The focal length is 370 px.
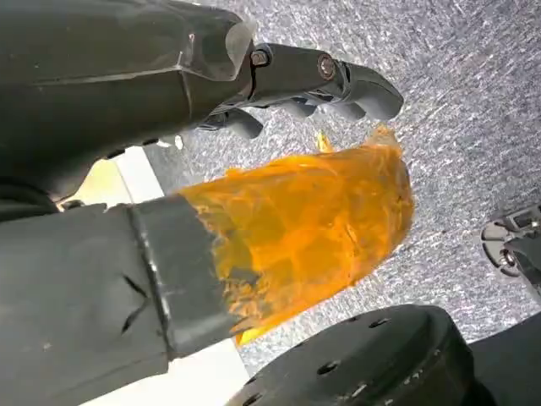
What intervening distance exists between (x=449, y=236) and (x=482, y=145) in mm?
139

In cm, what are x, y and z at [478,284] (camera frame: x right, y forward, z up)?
(29.6, 49.7, -11.7)

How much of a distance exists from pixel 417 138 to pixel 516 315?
281mm

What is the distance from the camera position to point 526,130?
0.411 meters

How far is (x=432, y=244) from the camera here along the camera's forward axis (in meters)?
0.537

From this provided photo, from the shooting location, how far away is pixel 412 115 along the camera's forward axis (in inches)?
20.37

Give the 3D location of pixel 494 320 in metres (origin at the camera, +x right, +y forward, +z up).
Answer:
(0.319, 0.493, -0.167)

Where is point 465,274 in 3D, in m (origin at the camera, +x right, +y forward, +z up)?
(0.283, 0.508, -0.104)

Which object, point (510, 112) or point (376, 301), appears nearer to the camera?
point (510, 112)

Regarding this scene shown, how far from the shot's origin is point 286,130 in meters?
0.715

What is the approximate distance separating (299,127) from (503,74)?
35.2 cm

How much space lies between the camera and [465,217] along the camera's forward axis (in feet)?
1.604

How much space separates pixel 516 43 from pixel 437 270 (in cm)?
32.2

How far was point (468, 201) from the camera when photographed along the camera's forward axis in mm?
481

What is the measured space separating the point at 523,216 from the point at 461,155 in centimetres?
11.2

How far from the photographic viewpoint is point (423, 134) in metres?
0.511

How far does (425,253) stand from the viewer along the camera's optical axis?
549mm

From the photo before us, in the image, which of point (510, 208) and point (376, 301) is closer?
point (510, 208)

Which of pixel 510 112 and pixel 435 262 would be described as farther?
pixel 435 262

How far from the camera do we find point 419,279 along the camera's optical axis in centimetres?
56.8

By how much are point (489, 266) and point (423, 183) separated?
146mm
